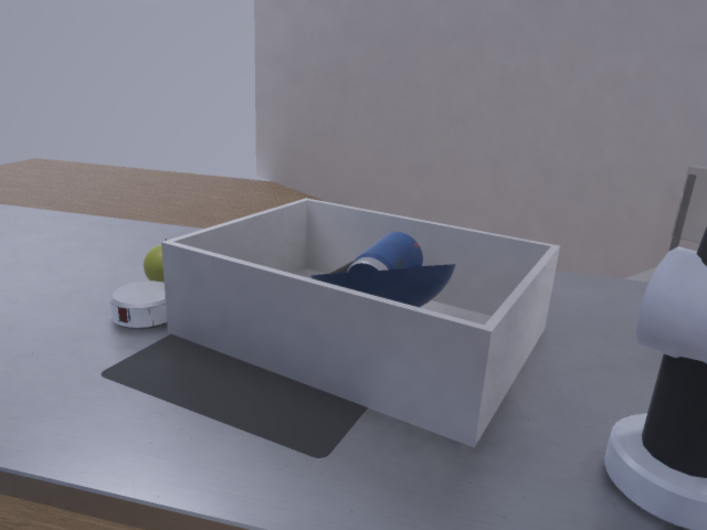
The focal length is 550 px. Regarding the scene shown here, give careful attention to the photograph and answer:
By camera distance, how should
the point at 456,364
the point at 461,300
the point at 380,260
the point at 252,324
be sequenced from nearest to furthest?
the point at 456,364 < the point at 252,324 < the point at 380,260 < the point at 461,300

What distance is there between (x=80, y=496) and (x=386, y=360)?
0.931ft

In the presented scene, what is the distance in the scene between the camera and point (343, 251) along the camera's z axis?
88.2cm

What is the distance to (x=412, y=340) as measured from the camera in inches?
20.27

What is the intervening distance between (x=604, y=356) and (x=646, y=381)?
2.45 inches

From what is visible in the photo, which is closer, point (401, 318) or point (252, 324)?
point (401, 318)

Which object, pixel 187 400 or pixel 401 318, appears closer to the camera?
pixel 401 318

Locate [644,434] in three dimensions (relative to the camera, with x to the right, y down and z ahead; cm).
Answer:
(24.9, 14.5, 47.3)

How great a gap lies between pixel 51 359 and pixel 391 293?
1.280 ft

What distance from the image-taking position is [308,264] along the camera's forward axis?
36.40 inches

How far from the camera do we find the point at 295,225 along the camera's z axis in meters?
0.88

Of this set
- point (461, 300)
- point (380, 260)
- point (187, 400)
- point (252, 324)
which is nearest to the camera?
point (187, 400)

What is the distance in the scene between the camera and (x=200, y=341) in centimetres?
66.9

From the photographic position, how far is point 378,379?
0.55 metres

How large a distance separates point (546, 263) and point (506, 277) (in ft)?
0.36

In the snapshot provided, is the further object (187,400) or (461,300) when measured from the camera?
(461,300)

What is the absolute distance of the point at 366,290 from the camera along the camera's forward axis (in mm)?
608

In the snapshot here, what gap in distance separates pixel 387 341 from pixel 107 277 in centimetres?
52.9

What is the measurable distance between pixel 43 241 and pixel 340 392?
0.72 meters

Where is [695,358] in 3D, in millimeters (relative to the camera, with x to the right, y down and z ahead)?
(257, 70, 415)

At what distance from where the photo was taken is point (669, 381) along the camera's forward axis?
1.440 ft

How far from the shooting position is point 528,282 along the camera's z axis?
0.59 metres

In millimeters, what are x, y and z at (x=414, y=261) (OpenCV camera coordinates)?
(78, -5, 707)
